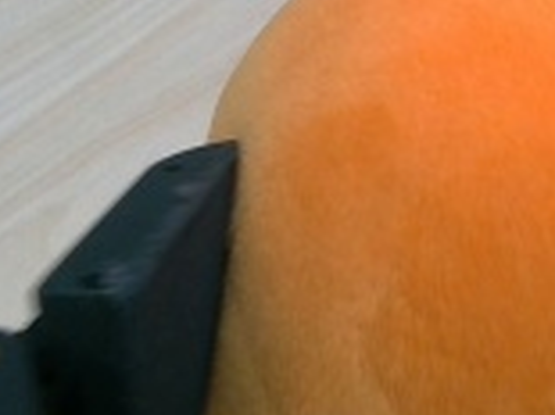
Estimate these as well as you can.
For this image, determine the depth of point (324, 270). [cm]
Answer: It's about 8.4 cm away.
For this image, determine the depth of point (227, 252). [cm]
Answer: It's about 9.2 cm away.
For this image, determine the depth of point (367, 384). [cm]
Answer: It's about 7.9 cm away.
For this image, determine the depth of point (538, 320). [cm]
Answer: It's about 7.5 cm away.
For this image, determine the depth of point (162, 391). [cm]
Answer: It's about 7.7 cm away.
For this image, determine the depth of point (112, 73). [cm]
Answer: It's about 24.5 cm away.
